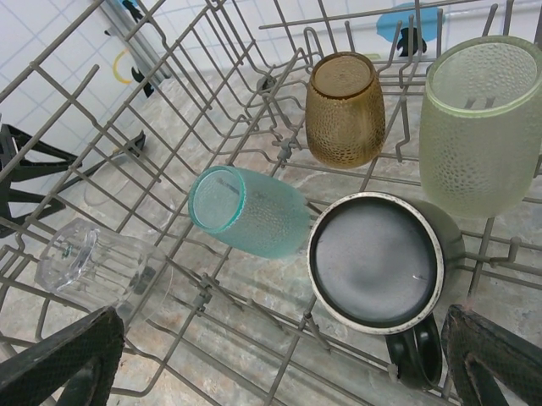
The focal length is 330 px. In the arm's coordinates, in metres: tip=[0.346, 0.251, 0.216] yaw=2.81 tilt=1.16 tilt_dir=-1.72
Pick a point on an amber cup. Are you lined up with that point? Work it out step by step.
Amber cup: at (343, 110)
Where the gripper would land if lowered straight down: below the image
Error right in the image ≈ 0.022 m
Error up in the image ≈ 0.179 m
Image right, in the arm's axes = (cos(yaw), sin(yaw)) = (cos(2.81), sin(2.81)) = (-0.946, 0.326)
Image up, in the arm's axes = (-sin(yaw), cos(yaw)) = (-0.326, -0.946)
Move = error right × image right + error up × image up = 0.022 × (-0.946, 0.326) + 0.179 × (-0.326, -0.946) = (-0.079, -0.162) m
Target = tip + move = (0.346, 0.251) + (-0.079, -0.162) = (0.267, 0.089) m
Distance to move = √((-0.079)² + (-0.162)²) = 0.180 m
Lined up (within 0.02 m)? 0.180 ≥ 0.02, so no
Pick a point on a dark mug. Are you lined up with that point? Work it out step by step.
Dark mug: at (377, 261)
Where the gripper would land if lowered straight down: below the image
Error right in the image ≈ 0.022 m
Error up in the image ≈ 0.058 m
Image right, in the arm's axes = (cos(yaw), sin(yaw)) = (cos(2.81), sin(2.81)) = (-0.946, 0.326)
Image up, in the arm's axes = (-sin(yaw), cos(yaw)) = (-0.326, -0.946)
Move = error right × image right + error up × image up = 0.022 × (-0.946, 0.326) + 0.058 × (-0.326, -0.946) = (-0.040, -0.048) m
Target = tip + move = (0.346, 0.251) + (-0.040, -0.048) = (0.306, 0.203) m
Distance to move = √((-0.040)² + (-0.048)²) = 0.062 m
Lined up (within 0.02 m)? 0.062 ≥ 0.02, so no
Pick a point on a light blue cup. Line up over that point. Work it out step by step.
Light blue cup: at (249, 211)
Where the gripper would land if lowered straight down: below the image
Error right in the image ≈ -0.062 m
Error up in the image ≈ 0.117 m
Image right, in the arm's axes = (cos(yaw), sin(yaw)) = (cos(2.81), sin(2.81)) = (-0.946, 0.326)
Image up, in the arm's axes = (-sin(yaw), cos(yaw)) = (-0.326, -0.946)
Move = error right × image right + error up × image up = -0.062 × (-0.946, 0.326) + 0.117 × (-0.326, -0.946) = (0.021, -0.131) m
Target = tip + move = (0.346, 0.251) + (0.021, -0.131) = (0.367, 0.120) m
Distance to move = √(0.021² + (-0.131)²) = 0.133 m
Lined up to begin with (within 0.02 m)? 0.133 ≥ 0.02, so no
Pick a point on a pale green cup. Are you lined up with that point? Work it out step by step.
Pale green cup: at (483, 127)
Where the gripper would land if lowered straight down: below the image
Error right in the image ≈ 0.095 m
Error up in the image ≈ 0.112 m
Image right, in the arm's axes = (cos(yaw), sin(yaw)) = (cos(2.81), sin(2.81)) = (-0.946, 0.326)
Image up, in the arm's axes = (-sin(yaw), cos(yaw)) = (-0.326, -0.946)
Move = error right × image right + error up × image up = 0.095 × (-0.946, 0.326) + 0.112 × (-0.326, -0.946) = (-0.126, -0.075) m
Target = tip + move = (0.346, 0.251) + (-0.126, -0.075) = (0.220, 0.176) m
Distance to move = √((-0.126)² + (-0.075)²) = 0.147 m
Lined up (within 0.02 m)? 0.147 ≥ 0.02, so no
